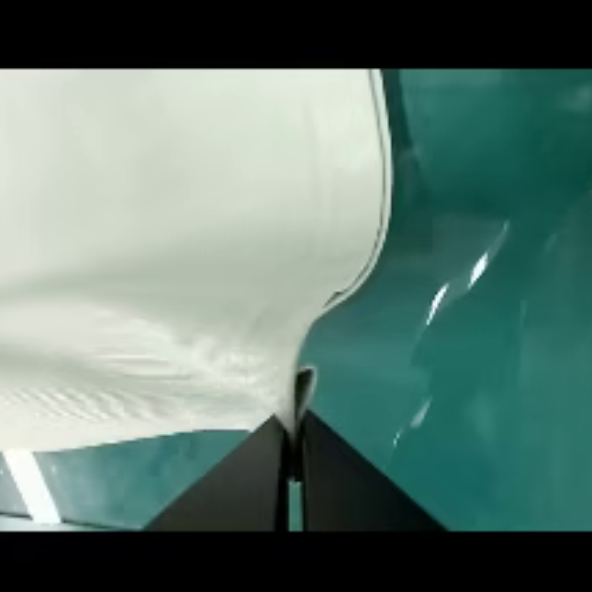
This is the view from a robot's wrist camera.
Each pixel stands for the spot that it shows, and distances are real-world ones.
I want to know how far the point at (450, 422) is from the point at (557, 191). 0.111 meters
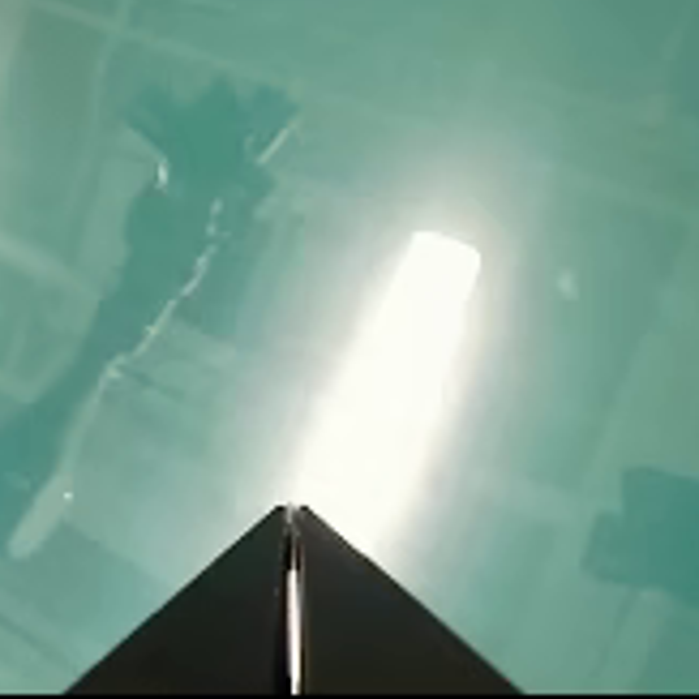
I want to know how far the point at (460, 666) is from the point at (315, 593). 0.029 meters
